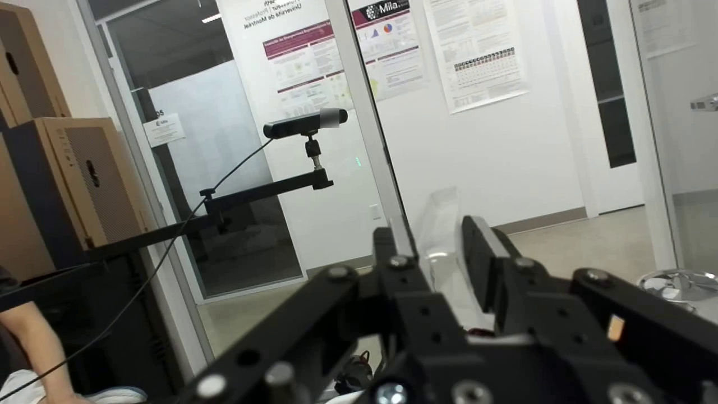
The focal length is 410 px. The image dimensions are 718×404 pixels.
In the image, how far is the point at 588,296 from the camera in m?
0.12

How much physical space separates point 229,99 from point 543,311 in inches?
137.28

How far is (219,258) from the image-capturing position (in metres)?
3.86

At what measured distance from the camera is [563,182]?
3383 mm

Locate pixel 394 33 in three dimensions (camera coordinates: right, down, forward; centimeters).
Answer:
(28.1, -133.9, 325.6)

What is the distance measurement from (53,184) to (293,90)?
204.1cm

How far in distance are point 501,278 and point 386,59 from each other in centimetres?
339.3

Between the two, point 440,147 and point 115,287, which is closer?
point 115,287

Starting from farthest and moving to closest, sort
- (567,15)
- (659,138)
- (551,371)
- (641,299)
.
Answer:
(567,15) → (659,138) → (641,299) → (551,371)

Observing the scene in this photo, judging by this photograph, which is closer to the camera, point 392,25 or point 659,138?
point 659,138

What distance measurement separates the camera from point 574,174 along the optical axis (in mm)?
3361

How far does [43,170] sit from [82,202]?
164mm

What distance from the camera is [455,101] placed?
3.32 metres

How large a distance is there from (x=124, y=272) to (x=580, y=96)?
3298 millimetres

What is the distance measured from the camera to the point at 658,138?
1434 mm

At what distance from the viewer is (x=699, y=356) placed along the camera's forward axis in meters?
0.09

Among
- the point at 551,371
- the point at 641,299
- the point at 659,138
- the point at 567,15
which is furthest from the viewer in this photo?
the point at 567,15

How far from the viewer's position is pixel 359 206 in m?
3.45

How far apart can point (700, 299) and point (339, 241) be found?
3045mm

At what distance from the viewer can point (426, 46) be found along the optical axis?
10.675 feet

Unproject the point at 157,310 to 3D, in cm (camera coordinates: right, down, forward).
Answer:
(-93.1, 49.9, 190.1)

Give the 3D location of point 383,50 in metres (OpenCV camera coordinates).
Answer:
(0.195, -1.219, 3.291)

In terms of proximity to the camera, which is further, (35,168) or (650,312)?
(35,168)
